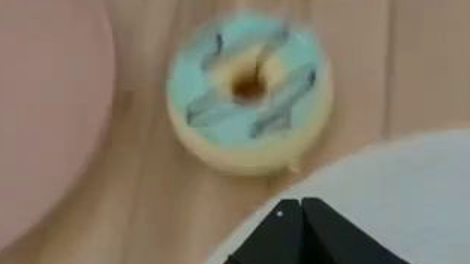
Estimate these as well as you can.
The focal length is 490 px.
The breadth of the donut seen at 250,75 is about 7.8 cm.
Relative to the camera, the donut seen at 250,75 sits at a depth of 23.3 cm.
